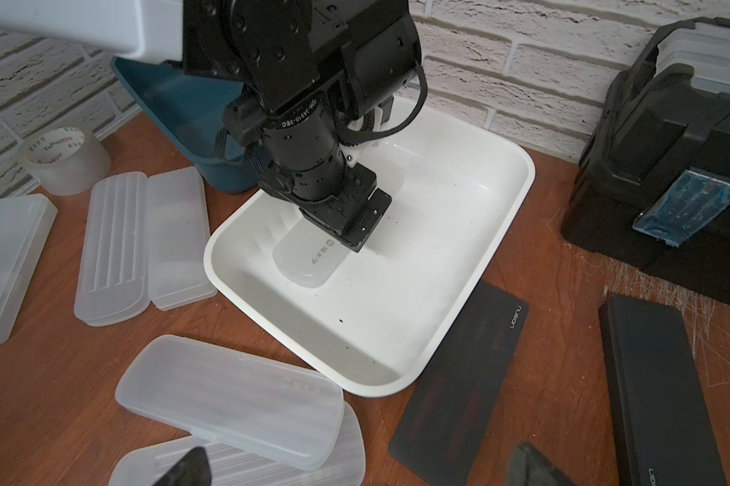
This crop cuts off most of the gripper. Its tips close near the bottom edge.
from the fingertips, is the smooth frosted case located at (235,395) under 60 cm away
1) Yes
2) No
1) Yes

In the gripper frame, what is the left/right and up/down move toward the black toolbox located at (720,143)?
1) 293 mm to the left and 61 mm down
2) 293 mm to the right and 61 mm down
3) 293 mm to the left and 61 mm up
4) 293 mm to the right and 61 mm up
4) 293 mm to the right and 61 mm up

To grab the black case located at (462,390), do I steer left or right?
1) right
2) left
1) right

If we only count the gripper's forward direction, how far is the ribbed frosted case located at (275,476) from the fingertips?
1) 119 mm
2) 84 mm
1) 119 mm

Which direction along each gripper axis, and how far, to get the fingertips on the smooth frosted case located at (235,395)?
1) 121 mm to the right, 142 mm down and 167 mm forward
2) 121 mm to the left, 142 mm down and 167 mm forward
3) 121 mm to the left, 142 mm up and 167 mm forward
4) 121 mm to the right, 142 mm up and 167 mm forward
2) 121 mm to the left, 142 mm down and 167 mm forward

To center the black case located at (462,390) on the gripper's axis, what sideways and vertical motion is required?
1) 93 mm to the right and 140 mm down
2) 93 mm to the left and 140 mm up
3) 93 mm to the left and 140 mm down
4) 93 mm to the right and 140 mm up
1) 93 mm to the right and 140 mm down

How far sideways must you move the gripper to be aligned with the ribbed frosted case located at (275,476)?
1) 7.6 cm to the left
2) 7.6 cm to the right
1) 7.6 cm to the left

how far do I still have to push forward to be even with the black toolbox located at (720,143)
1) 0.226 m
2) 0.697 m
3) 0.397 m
1) 0.226 m

